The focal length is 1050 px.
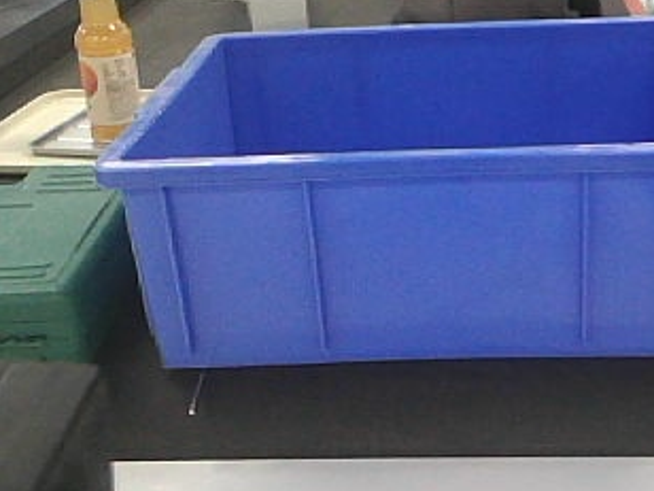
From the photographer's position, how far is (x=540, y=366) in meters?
0.779

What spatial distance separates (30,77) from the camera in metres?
1.556

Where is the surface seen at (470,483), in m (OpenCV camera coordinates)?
(0.098, 0.162, 0.728)

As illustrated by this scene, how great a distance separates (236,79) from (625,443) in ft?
1.713

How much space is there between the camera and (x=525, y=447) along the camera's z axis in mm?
745

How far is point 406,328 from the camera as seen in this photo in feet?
2.549

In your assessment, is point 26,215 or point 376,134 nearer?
point 26,215

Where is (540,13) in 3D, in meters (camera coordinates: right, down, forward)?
(0.286, -0.312, 1.383)

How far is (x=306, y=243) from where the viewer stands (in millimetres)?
753

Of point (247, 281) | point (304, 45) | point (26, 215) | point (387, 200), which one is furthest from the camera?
point (304, 45)

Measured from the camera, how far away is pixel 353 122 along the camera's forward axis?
104.3 cm

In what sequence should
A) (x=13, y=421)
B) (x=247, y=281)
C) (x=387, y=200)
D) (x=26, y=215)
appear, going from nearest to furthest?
(x=13, y=421), (x=387, y=200), (x=247, y=281), (x=26, y=215)

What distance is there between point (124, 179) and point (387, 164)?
0.180 metres

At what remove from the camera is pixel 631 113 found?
100.0 cm

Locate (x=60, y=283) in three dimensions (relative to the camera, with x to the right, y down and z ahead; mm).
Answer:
(-195, 27, 810)

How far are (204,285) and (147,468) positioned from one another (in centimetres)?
13.4

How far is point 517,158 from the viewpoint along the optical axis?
2.258ft

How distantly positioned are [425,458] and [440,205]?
18.0cm

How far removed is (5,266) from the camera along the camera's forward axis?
33.22 inches

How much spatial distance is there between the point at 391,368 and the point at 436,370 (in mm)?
34

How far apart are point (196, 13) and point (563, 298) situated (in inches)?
49.81

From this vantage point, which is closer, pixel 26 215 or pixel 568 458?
pixel 568 458

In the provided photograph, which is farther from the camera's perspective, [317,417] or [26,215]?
[26,215]
